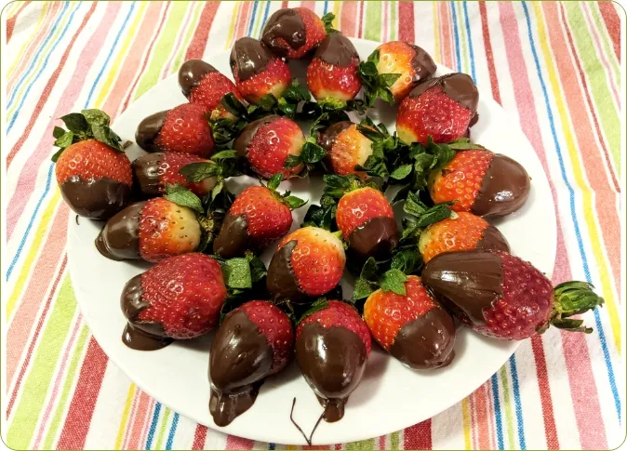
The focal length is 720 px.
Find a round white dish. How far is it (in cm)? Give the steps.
Position in the image: (276, 396)
Edge pixels: (94, 333), (552, 270)
Size in the image = √((552 - 94)² + (333 - 270)²) = 462 px
Actual size ≈ 22.9 cm
Distance = focal length × actual size / size in the image = 720 × 22.9 / 462 = 35.7 cm
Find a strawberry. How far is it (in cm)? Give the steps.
Position in the image: (506, 294)
Edge pixels: (422, 273), (601, 303)
Size in the image = √((601 - 422)² + (303 - 273)²) = 181 px
Actual size ≈ 8.4 cm
Distance = focal length × actual size / size in the image = 720 × 8.4 / 181 = 33.4 cm
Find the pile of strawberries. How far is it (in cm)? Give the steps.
Position in the image: (340, 234)
Edge pixels: (57, 175), (600, 298)
Size in the image = √((600 - 57)² + (298 - 175)²) = 557 px
Actual size ≈ 28.9 cm
Distance = focal length × actual size / size in the image = 720 × 28.9 / 557 = 37.4 cm
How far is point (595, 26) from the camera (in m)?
0.54
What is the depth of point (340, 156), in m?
0.40
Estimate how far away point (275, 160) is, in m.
0.40
